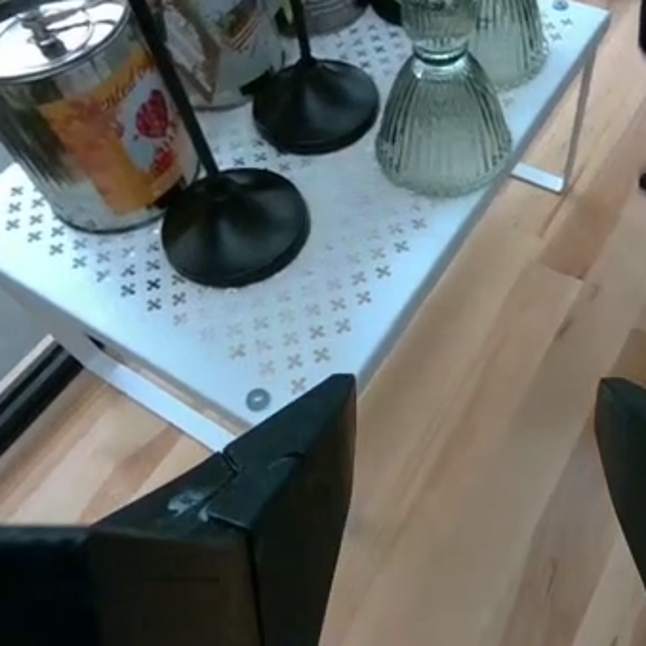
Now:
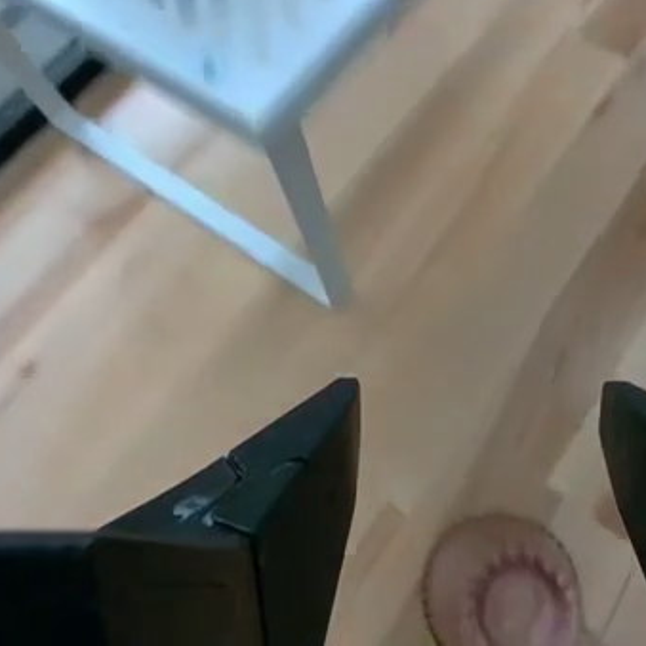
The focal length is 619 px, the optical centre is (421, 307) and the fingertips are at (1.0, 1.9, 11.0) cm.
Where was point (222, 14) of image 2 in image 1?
[265, 346]
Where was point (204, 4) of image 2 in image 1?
[250, 338]
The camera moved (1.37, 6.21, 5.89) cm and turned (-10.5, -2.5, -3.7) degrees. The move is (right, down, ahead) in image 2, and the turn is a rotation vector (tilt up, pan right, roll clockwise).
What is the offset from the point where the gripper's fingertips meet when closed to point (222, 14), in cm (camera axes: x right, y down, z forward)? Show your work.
Match in image 1: (265, 346)
Lens distortion: small
With the camera's turn undone = (265, 346) rotated by (10.5, 2.5, 3.7) degrees = (294, 223)
Disparity in y = 223 - 14 = 209 px
Pixels from centre = 223 - 307 = -84 px
Depth = (focal length × move down - pixels from centre × move ahead) / disparity = (619 × 6.21 - (-84) × 5.89) / 209 = (3843.99 - (-494.76)) / 209 = 4338.75 / 209 = 20.8 cm
Right of the camera ≈ -6.8 cm
Down from the camera ≈ -10.0 cm
Offset = (right, down, depth) - fingertips = (-6.8, -10.0, 20.8) - (1.0, 1.9, 11.0) = (-7.8, -11.9, 9.8) cm
Between the fingers? no
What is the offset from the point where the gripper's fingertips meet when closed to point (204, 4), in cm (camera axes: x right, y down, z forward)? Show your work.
Match in image 1: (250, 338)
Lens distortion: small
With the camera's turn undone = (250, 338) rotated by (10.5, 2.5, 3.7) degrees = (279, 214)
Disparity in y = 214 - 4 = 210 px
Pixels from centre = 214 - 307 = -93 px
Depth = (focal length × move down - pixels from centre × move ahead) / disparity = (619 × 6.21 - (-93) × 5.89) / 210 = (3843.99 - (-547.77)) / 210 = 4391.76 / 210 = 20.9 cm
Right of the camera = (x - centre x) × depth / focal length = (204 - 421) × 20.9 / 619 = -7.3 cm
Down from the camera = (y - centre y) × depth / focal length = (4 - 307) × 20.9 / 619 = -10.2 cm
Offset = (right, down, depth) - fingertips = (-7.3, -10.2, 20.9) - (1.0, 1.9, 11.0) = (-8.3, -12.1, 9.9) cm
Between the fingers? no
